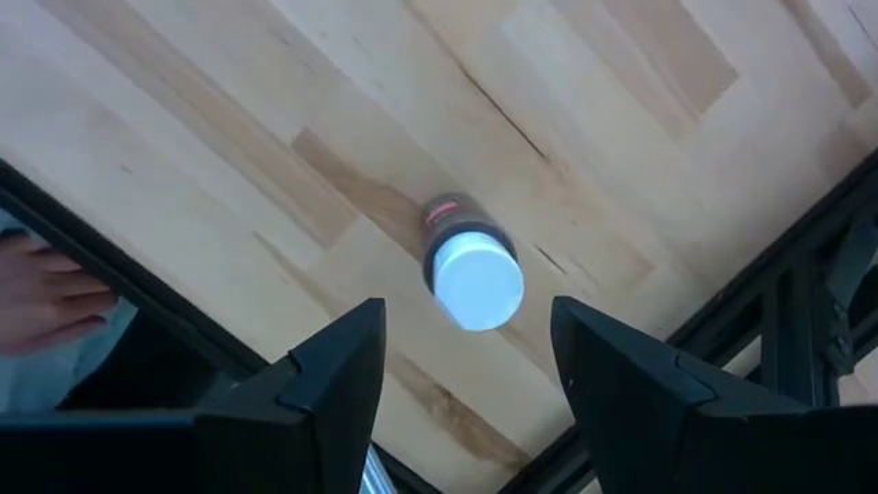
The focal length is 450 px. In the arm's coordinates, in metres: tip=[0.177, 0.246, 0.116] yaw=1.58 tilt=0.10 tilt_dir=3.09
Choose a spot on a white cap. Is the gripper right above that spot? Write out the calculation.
White cap: at (476, 272)
Going straight down, the gripper lands at: (471, 285)
Offset right in the picture ~ 0.002 m
Offset up in the picture ~ 0.004 m
Picture right, in the arm's axes = (cos(yaw), sin(yaw)) = (cos(1.58), sin(1.58)) = (-0.009, 1.000)
Picture up, in the arm's axes = (-sin(yaw), cos(yaw)) = (-1.000, -0.009)
Move = offset right * picture right + offset up * picture up = 0.002 * (-0.009, 1.000) + 0.004 * (-1.000, -0.009) = (-0.004, 0.002) m
New position = tip + move = (0.177, 0.246) + (-0.004, 0.002) = (0.173, 0.248) m
Distance to move = sqrt((-0.004)**2 + 0.002**2) = 0.004 m
Lined up (within 0.02 m)? 0.004 < 0.02, so yes
